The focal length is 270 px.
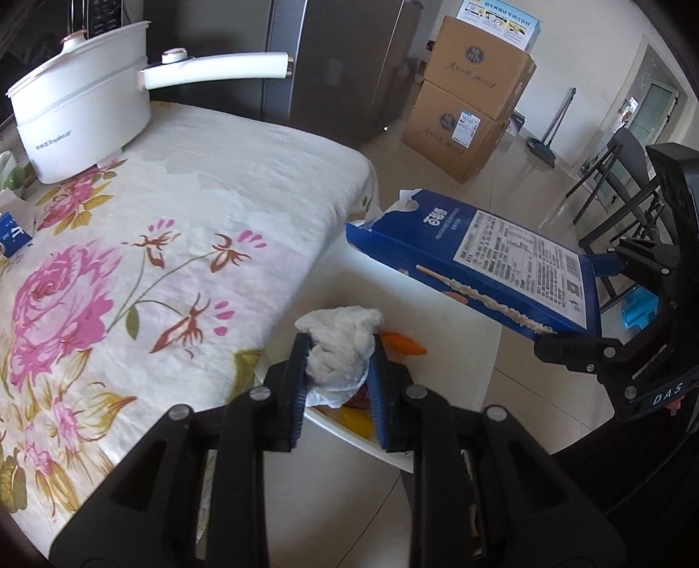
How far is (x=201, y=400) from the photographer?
0.441 feet

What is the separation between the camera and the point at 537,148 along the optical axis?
5.256 ft

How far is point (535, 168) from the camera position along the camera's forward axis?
1.431 metres

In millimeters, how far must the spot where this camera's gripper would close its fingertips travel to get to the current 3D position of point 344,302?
294

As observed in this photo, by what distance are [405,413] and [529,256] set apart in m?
0.135

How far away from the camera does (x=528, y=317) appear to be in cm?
11.6

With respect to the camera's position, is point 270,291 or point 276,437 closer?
point 276,437

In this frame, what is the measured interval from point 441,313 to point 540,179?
1.707 metres

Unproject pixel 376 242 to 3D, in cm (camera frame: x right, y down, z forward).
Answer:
(2.3, -1.9, 15.6)

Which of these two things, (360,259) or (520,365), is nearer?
(360,259)

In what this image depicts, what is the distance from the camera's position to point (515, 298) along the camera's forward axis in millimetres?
117

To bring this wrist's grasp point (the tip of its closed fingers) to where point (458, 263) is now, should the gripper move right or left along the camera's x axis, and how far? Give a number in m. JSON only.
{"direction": "right", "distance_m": 0.065}

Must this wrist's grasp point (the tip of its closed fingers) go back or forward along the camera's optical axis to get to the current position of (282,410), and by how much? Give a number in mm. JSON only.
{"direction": "back", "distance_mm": 57}

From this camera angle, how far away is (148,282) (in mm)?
168

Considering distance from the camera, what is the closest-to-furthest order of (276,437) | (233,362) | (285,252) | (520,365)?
(276,437)
(233,362)
(285,252)
(520,365)

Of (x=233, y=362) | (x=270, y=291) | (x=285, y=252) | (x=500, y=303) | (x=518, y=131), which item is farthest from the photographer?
(x=518, y=131)

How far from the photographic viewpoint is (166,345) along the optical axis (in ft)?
0.482

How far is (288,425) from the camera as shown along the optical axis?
0.069 m

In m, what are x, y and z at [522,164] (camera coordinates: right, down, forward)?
(1.220, -0.732, 1.360)

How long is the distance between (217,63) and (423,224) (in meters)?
0.318

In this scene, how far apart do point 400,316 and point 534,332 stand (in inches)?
11.31

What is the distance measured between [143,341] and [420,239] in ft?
0.627

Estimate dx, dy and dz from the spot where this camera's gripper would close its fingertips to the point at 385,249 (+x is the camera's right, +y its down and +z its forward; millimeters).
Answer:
(28, -50, 25)

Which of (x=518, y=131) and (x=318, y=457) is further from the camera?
(x=518, y=131)

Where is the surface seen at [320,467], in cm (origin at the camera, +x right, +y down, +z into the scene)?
(-2.9, 32.3, 36.7)

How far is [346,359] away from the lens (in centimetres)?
9.4

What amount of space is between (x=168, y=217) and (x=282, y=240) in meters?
0.112
